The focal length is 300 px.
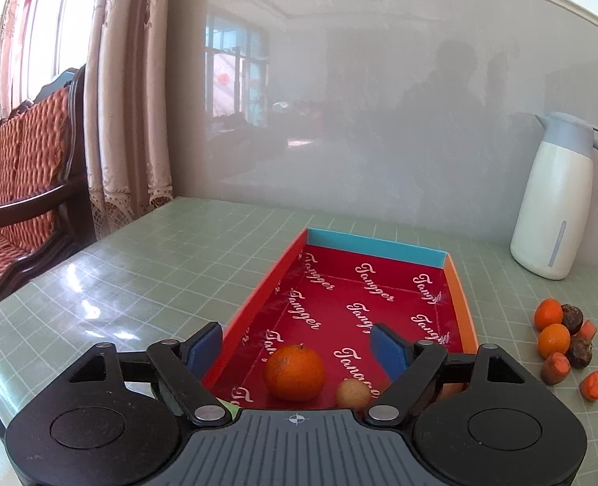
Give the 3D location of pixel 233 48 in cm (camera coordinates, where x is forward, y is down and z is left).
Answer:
(51.3, -41.0, 13.6)

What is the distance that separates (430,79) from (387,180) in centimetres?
20.9

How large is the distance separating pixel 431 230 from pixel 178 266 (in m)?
0.423

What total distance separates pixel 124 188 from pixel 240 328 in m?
0.544

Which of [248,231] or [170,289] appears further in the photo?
[248,231]

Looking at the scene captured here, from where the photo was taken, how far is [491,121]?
16.20 inches

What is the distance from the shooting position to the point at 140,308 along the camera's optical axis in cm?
27.5

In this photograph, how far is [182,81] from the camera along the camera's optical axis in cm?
57.2

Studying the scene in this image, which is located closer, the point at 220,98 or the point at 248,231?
the point at 248,231

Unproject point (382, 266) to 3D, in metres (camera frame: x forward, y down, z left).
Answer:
(0.328, 0.026, -0.095)

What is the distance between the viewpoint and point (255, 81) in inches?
20.83

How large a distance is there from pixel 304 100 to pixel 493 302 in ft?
1.521

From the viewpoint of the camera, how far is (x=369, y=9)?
40.6cm

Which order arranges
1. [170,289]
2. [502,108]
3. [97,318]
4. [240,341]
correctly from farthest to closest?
[502,108], [170,289], [97,318], [240,341]

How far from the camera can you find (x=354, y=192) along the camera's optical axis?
1.809 ft

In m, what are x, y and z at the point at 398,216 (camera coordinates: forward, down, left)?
(0.538, -0.051, -0.188)

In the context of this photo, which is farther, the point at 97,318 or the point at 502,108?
the point at 502,108

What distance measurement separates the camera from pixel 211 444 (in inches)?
1.87

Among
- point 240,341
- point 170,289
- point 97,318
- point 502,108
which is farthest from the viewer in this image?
point 502,108

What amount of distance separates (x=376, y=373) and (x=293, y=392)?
0.261 ft

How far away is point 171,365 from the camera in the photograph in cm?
7.9

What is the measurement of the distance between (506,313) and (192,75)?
0.730 meters

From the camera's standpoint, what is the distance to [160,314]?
270 millimetres
